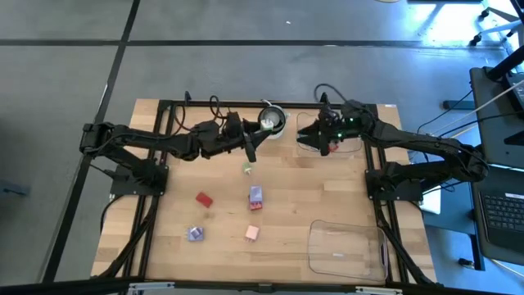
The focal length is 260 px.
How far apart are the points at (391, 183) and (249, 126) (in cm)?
54.6
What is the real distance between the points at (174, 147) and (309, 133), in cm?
44.2
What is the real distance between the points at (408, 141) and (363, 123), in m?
0.127
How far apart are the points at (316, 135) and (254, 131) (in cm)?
19.3
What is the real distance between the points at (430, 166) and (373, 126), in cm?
21.7
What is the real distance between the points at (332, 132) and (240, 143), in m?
0.289
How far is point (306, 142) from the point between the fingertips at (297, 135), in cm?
4.9
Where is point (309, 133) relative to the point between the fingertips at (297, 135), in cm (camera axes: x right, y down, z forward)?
4.5, -0.7, 2.1
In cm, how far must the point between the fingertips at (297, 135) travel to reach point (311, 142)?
6.1
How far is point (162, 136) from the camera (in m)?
0.729
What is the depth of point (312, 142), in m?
0.832
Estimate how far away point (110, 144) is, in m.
0.677
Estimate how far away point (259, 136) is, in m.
0.769
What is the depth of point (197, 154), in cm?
73.8
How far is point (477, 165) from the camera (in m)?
0.679
